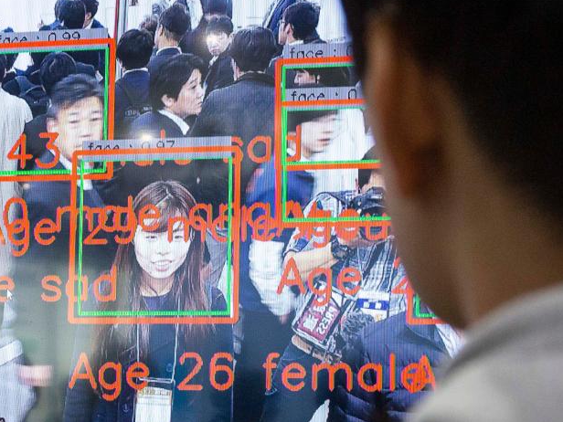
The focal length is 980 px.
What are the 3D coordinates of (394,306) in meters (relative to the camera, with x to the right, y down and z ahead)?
(0.16, 0.14, 1.41)

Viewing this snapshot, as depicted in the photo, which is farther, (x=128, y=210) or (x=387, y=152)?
(x=128, y=210)

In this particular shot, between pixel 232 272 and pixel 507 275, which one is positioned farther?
pixel 232 272

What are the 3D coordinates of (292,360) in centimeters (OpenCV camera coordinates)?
(2, 21, 140)

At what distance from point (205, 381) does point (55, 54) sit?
0.54 meters

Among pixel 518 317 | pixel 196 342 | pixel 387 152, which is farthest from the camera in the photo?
pixel 196 342

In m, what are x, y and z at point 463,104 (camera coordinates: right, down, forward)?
(0.07, -0.04, 0.41)

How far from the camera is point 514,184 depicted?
0.41 metres

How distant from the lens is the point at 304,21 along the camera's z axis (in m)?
1.45

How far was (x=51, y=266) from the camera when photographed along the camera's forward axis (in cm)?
144

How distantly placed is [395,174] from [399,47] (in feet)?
0.20

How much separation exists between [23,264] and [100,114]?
0.83ft

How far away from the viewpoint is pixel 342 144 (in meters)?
1.43

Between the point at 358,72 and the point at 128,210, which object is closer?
the point at 358,72

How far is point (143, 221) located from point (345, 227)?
30cm

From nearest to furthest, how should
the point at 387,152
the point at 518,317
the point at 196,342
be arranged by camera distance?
the point at 518,317, the point at 387,152, the point at 196,342

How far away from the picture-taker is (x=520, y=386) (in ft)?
1.17

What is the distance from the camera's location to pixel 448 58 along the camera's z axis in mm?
411

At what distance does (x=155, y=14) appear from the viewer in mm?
1474

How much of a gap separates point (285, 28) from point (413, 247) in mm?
1018

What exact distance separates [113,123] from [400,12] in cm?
109

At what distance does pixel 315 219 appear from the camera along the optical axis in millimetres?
1421

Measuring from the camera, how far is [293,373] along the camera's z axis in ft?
4.58
